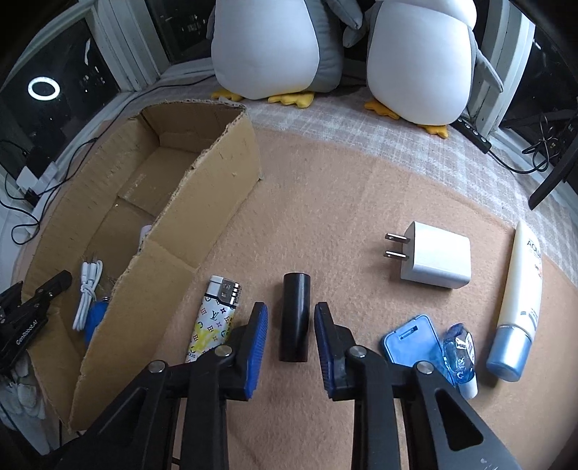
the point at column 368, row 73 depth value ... 7 inches
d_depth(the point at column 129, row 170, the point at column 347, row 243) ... 2 inches
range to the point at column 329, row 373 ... 3 inches
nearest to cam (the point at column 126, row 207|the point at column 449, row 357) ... the point at column 449, row 357
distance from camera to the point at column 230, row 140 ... 5 inches
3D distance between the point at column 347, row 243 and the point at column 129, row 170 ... 10 inches
